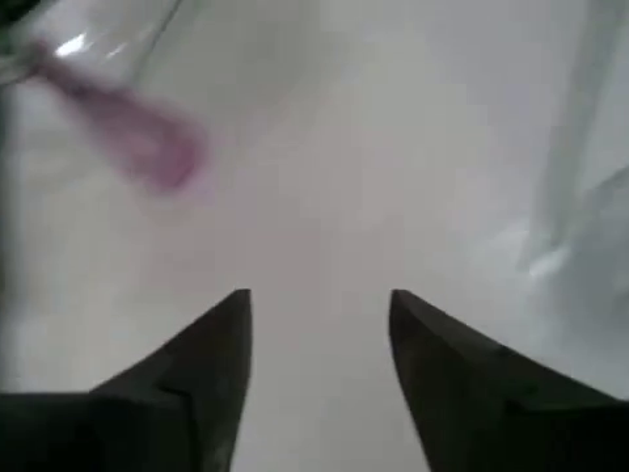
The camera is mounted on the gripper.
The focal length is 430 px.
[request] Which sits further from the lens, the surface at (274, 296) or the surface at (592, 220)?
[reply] The surface at (274, 296).
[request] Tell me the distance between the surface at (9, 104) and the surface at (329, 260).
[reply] 53.3 centimetres.
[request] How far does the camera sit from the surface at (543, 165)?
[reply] 26.1 centimetres.
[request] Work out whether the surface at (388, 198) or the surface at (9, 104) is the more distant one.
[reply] The surface at (9, 104).
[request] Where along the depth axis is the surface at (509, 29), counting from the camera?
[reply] 29.7 centimetres.
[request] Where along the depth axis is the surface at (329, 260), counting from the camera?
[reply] 29.5 centimetres.
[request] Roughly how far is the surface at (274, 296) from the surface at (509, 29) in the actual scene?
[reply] 24.5 centimetres.
